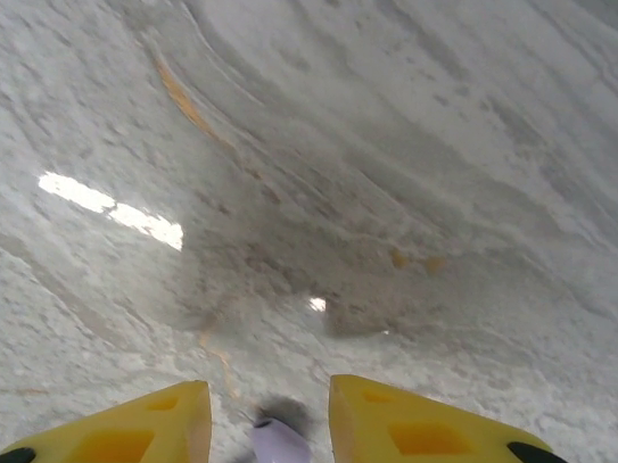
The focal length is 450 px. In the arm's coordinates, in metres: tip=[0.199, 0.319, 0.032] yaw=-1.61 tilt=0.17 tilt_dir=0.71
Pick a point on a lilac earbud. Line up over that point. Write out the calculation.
Lilac earbud: pixel (281, 451)
Spot straight below the gripper: (277, 348)
Error right in the picture ≈ 0.001 m
Error up in the picture ≈ -0.028 m
Picture right, in the arm's axes = (cos(yaw), sin(yaw)) = (cos(-1.61), sin(-1.61)) = (-0.039, -0.999)
Picture up, in the arm's axes = (-sin(yaw), cos(yaw)) = (0.999, -0.039)
Move = error right × picture right + error up × picture up = 0.001 × (-0.039, -0.999) + (-0.028) × (0.999, -0.039) = (-0.028, 0.000) m
Target = tip + move = (0.199, 0.319) + (-0.028, 0.000) = (0.171, 0.319) m
Length of the move = √((-0.028)² + 0.000²) = 0.028 m
Lined up before the move (within 0.02 m)? 0.028 ≥ 0.02, so no
